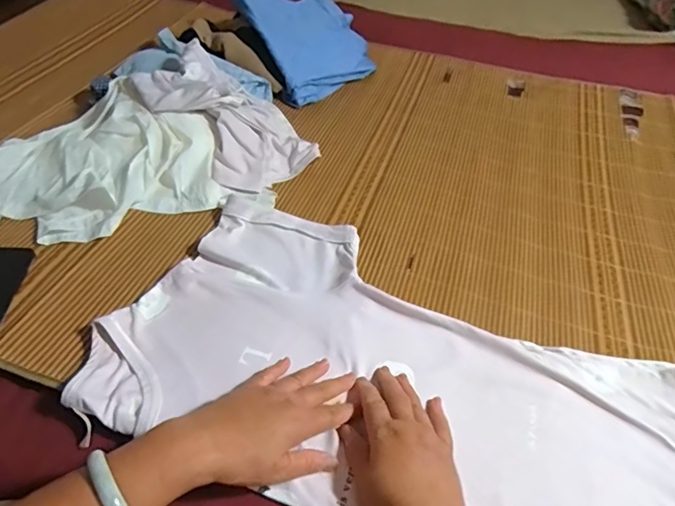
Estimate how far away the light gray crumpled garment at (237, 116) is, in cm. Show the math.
Opposite edges: (160, 70), (280, 182)
Real span ≈ 26.2 cm
Apparent span = √((280 - 160)² + (182 - 70)²) = 164 px
Focal length ≈ 490 px
Depth = focal length · real span / apparent span = 490 · 26.2 / 164 = 78.3 cm
